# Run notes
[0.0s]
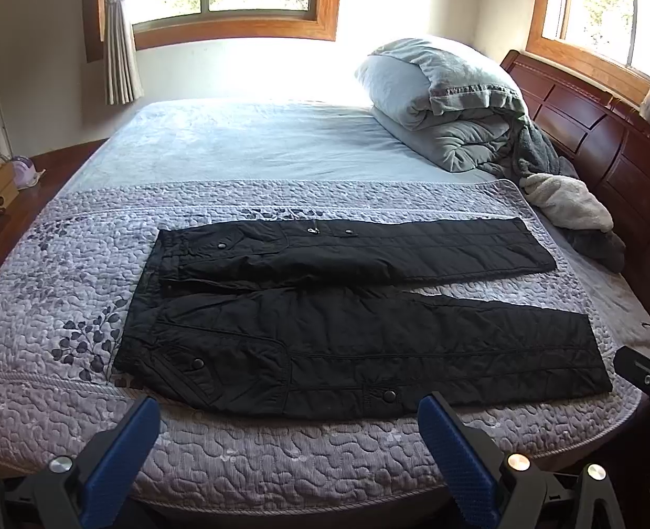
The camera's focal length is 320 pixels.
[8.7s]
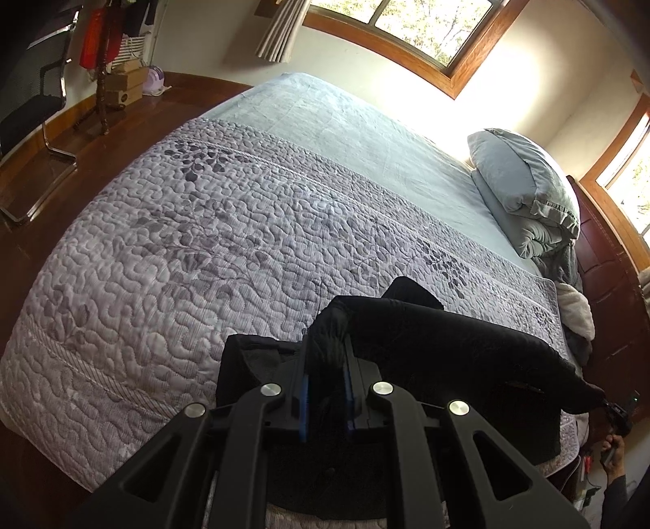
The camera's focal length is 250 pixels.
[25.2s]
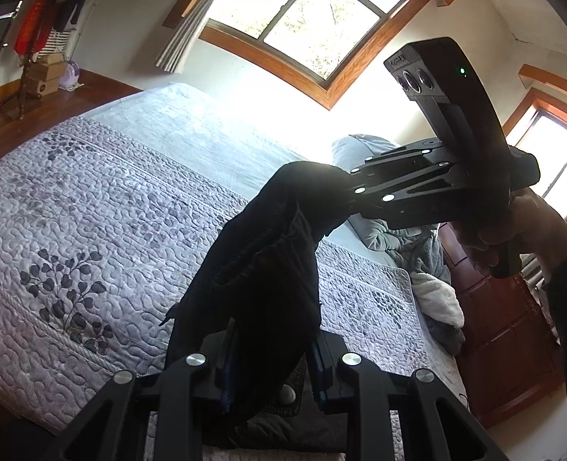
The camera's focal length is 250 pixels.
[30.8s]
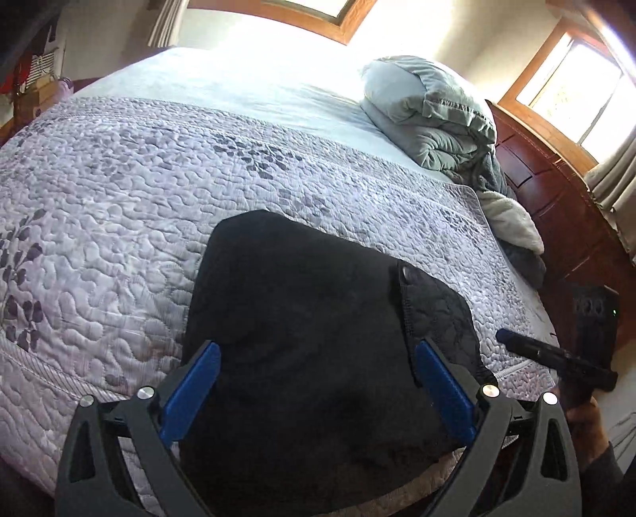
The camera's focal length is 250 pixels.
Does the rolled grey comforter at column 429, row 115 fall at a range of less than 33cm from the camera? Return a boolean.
false
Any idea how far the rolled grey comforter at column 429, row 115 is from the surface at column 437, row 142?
12.4cm
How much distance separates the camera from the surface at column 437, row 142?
81.4cm
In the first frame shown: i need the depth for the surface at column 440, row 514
39.6cm
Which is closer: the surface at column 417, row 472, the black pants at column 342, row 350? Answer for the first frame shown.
the surface at column 417, row 472
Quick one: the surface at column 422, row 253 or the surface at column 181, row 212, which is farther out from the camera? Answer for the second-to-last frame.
the surface at column 422, row 253
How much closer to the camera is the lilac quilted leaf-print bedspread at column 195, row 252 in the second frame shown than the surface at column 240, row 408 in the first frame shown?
7.1cm
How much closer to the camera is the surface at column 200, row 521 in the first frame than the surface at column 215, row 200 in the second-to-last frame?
42.0cm
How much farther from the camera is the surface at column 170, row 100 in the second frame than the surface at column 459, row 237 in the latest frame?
76.6cm
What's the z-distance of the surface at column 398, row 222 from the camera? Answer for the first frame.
76.8cm
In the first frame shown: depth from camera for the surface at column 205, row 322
45.1cm
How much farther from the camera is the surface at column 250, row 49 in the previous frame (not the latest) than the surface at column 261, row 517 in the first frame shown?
131.0cm
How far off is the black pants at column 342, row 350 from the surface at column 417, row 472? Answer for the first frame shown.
21.0cm
